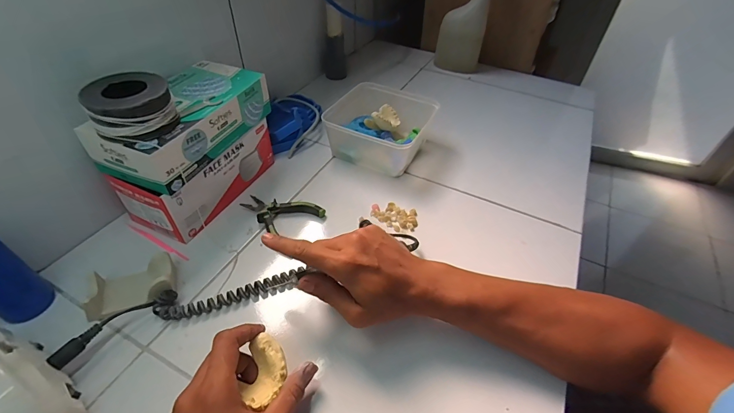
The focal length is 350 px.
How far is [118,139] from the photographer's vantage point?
36.8cm

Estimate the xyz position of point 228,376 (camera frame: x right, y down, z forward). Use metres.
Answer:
(-0.112, 0.138, 0.284)

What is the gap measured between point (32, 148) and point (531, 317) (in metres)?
0.633

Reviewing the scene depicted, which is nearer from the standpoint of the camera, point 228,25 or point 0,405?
point 0,405

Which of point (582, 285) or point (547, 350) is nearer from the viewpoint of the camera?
point (547, 350)

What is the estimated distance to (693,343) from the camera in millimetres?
310

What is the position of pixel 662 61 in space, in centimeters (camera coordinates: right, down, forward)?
(117.1, -57.5, 138.3)

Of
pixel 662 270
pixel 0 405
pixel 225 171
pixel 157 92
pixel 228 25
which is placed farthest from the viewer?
pixel 662 270

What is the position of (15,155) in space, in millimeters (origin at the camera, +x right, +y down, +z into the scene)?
(-449, -65, 445)

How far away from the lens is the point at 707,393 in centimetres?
28.2

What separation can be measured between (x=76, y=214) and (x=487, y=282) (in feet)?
1.836

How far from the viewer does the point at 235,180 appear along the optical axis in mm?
508

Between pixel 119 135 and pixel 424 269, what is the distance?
348 mm

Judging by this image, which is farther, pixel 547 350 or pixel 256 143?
pixel 256 143

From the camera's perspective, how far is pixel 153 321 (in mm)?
389

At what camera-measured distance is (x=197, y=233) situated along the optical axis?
1.541ft

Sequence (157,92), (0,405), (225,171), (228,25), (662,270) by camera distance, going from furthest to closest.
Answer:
(662,270)
(228,25)
(225,171)
(157,92)
(0,405)

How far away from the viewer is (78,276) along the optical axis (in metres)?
0.428

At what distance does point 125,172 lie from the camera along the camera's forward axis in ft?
1.312

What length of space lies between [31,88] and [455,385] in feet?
2.005

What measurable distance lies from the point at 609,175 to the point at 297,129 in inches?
71.31

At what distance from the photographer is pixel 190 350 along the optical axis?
1.209 feet

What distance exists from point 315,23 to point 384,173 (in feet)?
1.289
